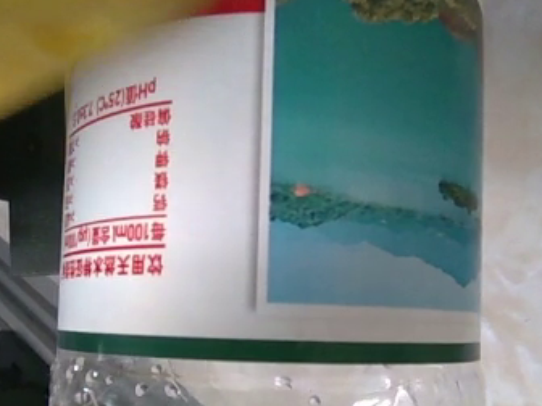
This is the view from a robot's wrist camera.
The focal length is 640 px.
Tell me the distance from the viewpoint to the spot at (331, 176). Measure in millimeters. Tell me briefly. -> Along the camera's viewing axis, the spot at (331, 176) is 68 mm out.
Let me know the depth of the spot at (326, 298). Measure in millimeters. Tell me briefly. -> The spot at (326, 298) is at a depth of 67 mm.
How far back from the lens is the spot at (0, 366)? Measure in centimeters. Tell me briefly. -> From the viewpoint of this photo, the spot at (0, 366) is 47.7 cm away.
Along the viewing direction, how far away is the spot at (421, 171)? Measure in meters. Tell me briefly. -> The camera sees the spot at (421, 171) at a depth of 0.073 m.
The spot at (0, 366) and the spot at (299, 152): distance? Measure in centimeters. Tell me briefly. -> Measured point to point, the spot at (0, 366) and the spot at (299, 152) are 48.0 cm apart.
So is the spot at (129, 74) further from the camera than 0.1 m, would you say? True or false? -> false
